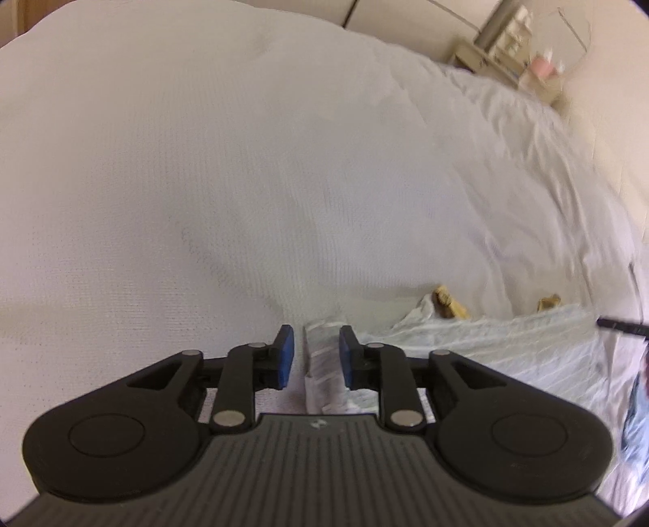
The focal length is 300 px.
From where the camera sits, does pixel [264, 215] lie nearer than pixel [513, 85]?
yes
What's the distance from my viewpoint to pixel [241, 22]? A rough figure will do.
0.43 m
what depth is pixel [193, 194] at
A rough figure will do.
0.20 m
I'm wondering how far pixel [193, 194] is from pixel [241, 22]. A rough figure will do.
0.47 m
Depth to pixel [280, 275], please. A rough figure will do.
0.20 m
